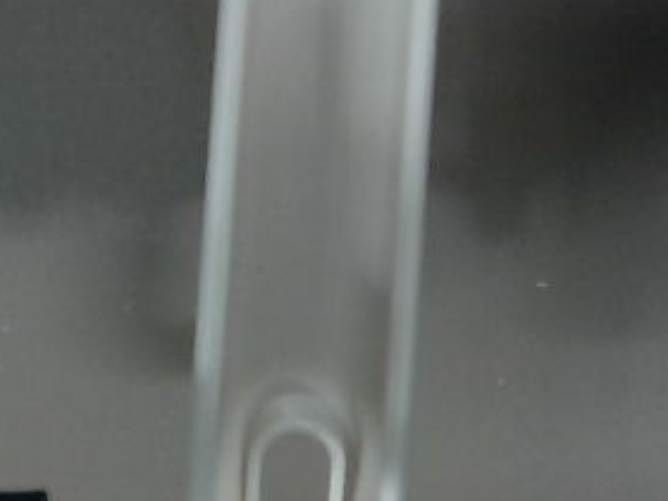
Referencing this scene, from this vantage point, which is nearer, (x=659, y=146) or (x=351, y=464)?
(x=351, y=464)

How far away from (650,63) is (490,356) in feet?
0.23

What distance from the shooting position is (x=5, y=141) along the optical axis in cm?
22.9

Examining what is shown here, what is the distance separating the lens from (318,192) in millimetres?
189

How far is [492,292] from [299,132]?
72 millimetres

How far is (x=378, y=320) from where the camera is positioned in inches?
7.73

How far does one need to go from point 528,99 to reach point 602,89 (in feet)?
0.05

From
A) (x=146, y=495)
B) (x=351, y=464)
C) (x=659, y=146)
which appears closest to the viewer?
(x=351, y=464)

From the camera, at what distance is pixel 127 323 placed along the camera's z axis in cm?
24.1

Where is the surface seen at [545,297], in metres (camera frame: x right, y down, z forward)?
(0.045, 0.010, 0.240)

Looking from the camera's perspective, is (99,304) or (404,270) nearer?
(404,270)

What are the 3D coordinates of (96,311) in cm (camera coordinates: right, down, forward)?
(-5.1, 1.3, 24.0)

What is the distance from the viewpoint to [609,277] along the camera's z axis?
238 millimetres

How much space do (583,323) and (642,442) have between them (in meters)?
0.03

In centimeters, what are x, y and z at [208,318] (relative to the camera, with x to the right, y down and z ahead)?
(-2.2, 1.2, 19.7)

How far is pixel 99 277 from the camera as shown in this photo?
0.24 meters

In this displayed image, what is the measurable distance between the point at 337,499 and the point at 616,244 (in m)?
0.09

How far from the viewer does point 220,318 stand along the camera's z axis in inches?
7.68

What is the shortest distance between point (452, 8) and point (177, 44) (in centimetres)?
5.5

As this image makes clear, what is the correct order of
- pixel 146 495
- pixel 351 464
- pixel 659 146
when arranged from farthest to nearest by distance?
pixel 146 495
pixel 659 146
pixel 351 464

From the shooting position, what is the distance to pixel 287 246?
19.2 cm

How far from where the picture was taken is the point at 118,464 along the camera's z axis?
252 mm

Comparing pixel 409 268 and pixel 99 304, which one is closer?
pixel 409 268
